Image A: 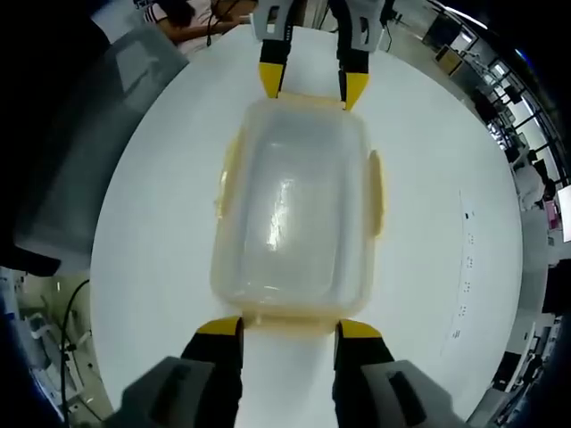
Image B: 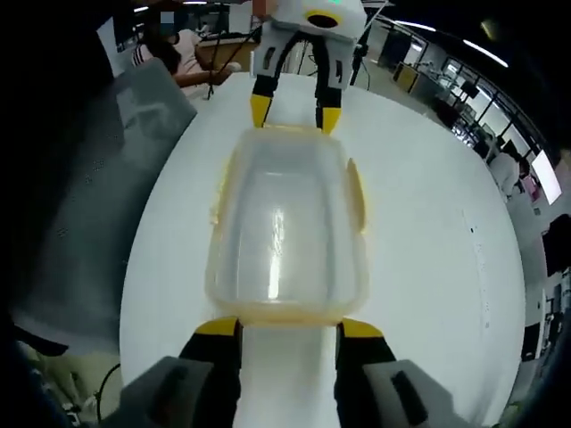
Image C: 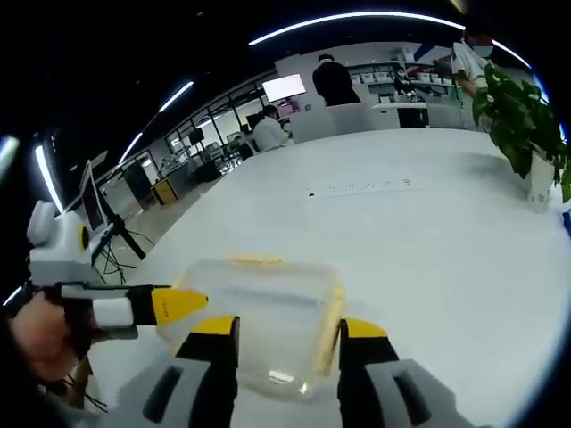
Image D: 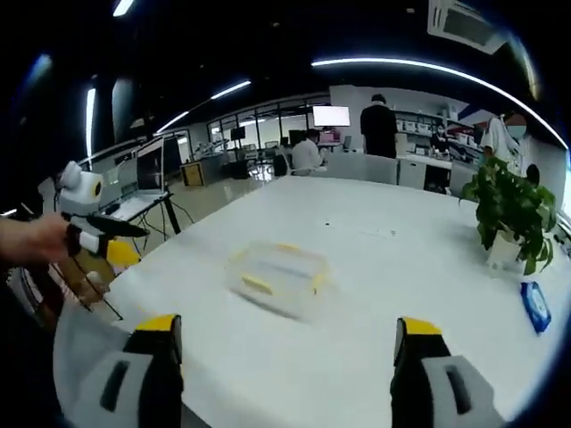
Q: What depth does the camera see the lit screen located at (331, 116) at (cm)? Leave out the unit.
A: 249.0
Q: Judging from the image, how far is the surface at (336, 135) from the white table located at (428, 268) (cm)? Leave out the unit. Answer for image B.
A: 26.4
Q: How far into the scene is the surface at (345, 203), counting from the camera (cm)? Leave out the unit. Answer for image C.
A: 33.7
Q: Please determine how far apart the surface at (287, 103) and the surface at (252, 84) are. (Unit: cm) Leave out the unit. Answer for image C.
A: 296.2
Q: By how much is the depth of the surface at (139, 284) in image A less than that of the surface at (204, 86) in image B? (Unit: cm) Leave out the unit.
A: 45.6
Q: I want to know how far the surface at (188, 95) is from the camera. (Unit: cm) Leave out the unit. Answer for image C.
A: 355.6
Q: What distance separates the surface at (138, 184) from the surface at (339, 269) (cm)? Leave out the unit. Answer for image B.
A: 29.1
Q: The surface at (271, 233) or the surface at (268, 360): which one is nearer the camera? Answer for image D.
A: surface at (268, 360)
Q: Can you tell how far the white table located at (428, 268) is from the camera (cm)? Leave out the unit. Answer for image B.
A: 20.7
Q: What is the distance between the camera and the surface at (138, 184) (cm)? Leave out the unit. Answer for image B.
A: 20.4
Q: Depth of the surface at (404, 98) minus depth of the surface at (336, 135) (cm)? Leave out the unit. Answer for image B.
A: 223.9
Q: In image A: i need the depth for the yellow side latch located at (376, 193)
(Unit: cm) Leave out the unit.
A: 19.9
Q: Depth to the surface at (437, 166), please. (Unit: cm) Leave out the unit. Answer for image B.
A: 32.6
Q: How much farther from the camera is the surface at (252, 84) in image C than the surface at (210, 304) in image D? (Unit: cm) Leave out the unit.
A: 372.2
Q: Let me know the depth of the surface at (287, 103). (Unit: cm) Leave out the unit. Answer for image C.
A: 233.9
